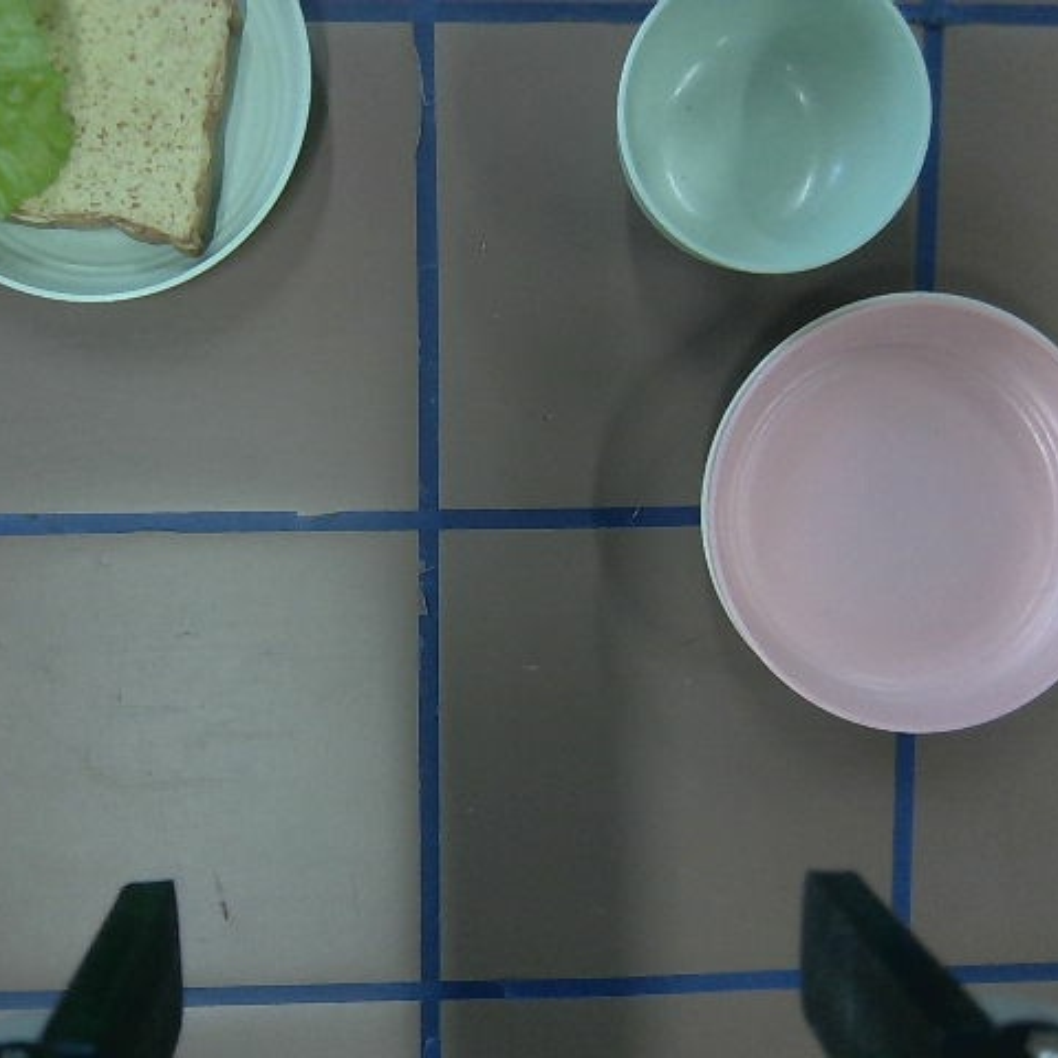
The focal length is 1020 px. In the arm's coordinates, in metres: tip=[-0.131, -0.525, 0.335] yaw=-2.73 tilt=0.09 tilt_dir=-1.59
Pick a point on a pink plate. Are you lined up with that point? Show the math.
Pink plate: at (907, 479)
Going straight down, the gripper lands at: (410, 626)
Error right in the image: about 0.245 m
Error up in the image: about 0.068 m
Image right, in the arm's axes = (cos(yaw), sin(yaw)) = (cos(-2.73), sin(-2.73)) = (-0.916, -0.400)
Image up, in the arm's axes = (-sin(yaw), cos(yaw)) = (0.400, -0.916)
Move = error right * image right + error up * image up = 0.245 * (-0.916, -0.400) + 0.068 * (0.400, -0.916) = (-0.197, -0.160) m
New position = tip + move = (-0.131, -0.525) + (-0.197, -0.160) = (-0.328, -0.685) m
Distance to move = sqrt((-0.197)^2 + (-0.160)^2) = 0.254 m
Lined up (within 0.02 m)? 0.254 >= 0.02, so no
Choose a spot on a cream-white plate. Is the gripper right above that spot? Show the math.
Cream-white plate: at (49, 263)
Going straight down, the gripper lands at: (410, 626)
Error right in the image: about -0.165 m
Error up in the image: about 0.176 m
Image right, in the arm's axes = (cos(yaw), sin(yaw)) = (cos(-2.73), sin(-2.73)) = (-0.916, -0.400)
Image up, in the arm's axes = (-sin(yaw), cos(yaw)) = (0.400, -0.916)
Move = error right * image right + error up * image up = -0.165 * (-0.916, -0.400) + 0.176 * (0.400, -0.916) = (0.222, -0.095) m
New position = tip + move = (-0.131, -0.525) + (0.222, -0.095) = (0.091, -0.620) m
Distance to move = sqrt(0.222^2 + (-0.095)^2) = 0.241 m
Lined up (within 0.02 m)? 0.241 >= 0.02, so no
